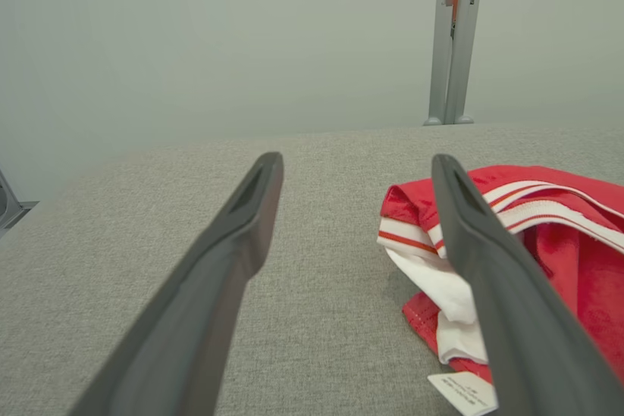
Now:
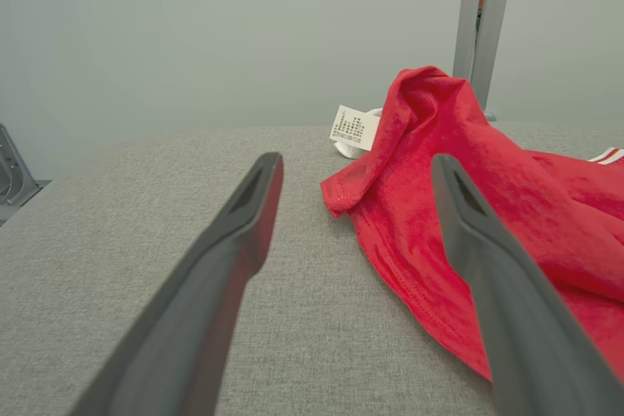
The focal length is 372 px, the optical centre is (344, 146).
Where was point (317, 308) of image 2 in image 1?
[313, 295]
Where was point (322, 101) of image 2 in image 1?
[311, 112]
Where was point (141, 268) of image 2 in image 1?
[143, 269]
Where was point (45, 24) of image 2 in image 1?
[30, 45]
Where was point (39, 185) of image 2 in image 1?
[25, 207]
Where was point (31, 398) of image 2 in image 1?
[45, 392]
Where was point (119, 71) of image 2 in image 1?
[105, 89]
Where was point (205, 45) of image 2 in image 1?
[191, 61]
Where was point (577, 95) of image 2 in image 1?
[548, 97]
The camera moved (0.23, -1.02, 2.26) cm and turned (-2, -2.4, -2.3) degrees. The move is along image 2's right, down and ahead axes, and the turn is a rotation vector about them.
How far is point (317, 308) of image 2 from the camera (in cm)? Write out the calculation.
Match in image 1: (313, 295)
Lens distortion: small
With the camera's turn undone = (313, 295) rotated by (2, 2.4, 2.3) degrees = (323, 279)
Shift in y = 279 − 308 = -29 px
Pixels from centre = 279 − 146 = 133 px
Depth = (focal length × move down − pixels from centre × move ahead) / shift = (372 × (-1.02) − 133 × 2.26) / (-29) = (-379.44 − 300.58) / (-29) = -680.02 / (-29) = 23.4 cm
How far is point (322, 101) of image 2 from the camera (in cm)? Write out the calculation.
Match in image 1: (311, 112)
Lens distortion: small
With the camera's turn undone = (311, 112) rotated by (2, 2.4, 2.3) degrees = (328, 98)
Shift in x = 328 − 322 = 6 px, too small to triangulate
Estimated depth ≈ 73.9 cm
